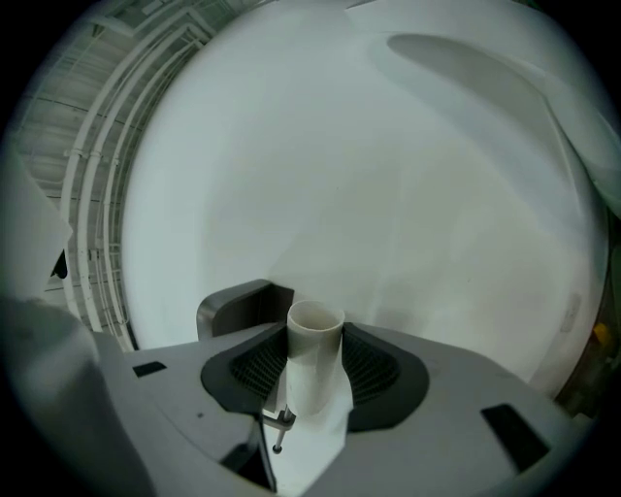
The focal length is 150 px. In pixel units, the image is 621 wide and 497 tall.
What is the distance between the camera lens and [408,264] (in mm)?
136

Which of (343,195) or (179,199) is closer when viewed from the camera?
(343,195)

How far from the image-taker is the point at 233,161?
0.605 feet

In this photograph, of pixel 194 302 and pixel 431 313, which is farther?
pixel 194 302

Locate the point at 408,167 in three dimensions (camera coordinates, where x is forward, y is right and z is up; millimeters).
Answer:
(131, 103, 88)

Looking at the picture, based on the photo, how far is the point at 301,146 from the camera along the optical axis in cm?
15.8

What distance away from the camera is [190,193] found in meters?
0.212

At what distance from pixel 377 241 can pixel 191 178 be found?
0.327 m

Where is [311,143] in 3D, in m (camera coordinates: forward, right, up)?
(0.155, -0.001, 0.128)

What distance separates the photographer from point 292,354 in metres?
0.100

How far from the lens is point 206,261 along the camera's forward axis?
20.3 cm

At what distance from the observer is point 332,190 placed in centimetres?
15.2

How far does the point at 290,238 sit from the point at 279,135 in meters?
0.141

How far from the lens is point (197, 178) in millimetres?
207

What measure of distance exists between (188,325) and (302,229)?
12.19 inches

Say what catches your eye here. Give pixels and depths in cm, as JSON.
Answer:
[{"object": "old tube", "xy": [315, 335], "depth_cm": 9.3}]

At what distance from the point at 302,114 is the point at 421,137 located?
0.155 metres

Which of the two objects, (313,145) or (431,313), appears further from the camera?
(313,145)
